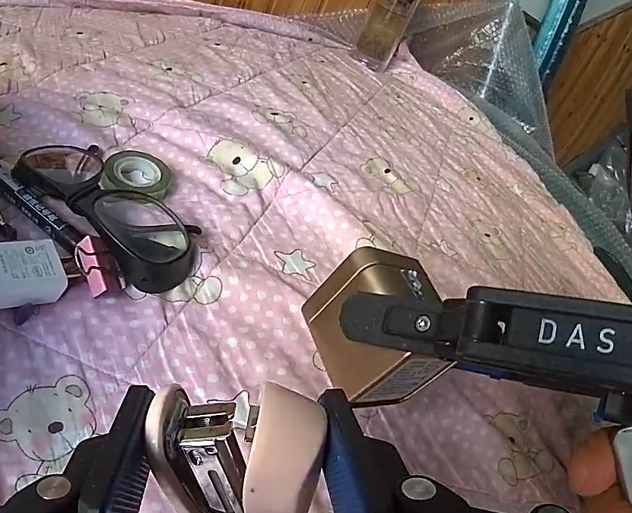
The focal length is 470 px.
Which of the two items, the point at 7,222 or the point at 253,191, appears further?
the point at 253,191

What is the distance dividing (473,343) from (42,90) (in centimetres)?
40.3

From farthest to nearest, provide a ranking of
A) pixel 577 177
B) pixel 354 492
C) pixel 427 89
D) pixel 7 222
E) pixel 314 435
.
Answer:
1. pixel 577 177
2. pixel 427 89
3. pixel 7 222
4. pixel 314 435
5. pixel 354 492

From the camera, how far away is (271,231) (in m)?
0.33

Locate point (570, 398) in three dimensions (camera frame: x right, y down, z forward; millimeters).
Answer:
(220, 114, 340)

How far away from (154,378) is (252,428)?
0.438ft

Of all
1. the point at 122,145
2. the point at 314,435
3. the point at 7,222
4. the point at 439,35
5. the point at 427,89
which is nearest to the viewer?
the point at 314,435

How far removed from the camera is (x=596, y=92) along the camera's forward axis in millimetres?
1335

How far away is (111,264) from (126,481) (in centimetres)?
17.9

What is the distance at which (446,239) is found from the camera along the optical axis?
1.412 feet

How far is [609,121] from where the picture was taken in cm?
152.2

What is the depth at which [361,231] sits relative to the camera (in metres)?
0.35

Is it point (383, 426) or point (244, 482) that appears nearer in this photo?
point (244, 482)

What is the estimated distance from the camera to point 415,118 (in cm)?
64.6

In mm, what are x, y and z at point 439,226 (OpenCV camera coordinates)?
(120, -30, 444)

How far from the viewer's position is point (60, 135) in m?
0.31

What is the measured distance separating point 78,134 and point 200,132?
10.1 centimetres

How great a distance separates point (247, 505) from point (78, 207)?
206 millimetres

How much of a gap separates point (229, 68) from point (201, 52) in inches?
1.95

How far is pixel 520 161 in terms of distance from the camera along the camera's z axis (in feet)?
2.30

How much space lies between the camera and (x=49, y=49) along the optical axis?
0.40m

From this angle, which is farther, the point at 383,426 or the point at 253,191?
the point at 253,191

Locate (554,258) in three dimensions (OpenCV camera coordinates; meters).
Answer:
(0.293, -0.001, 0.520)
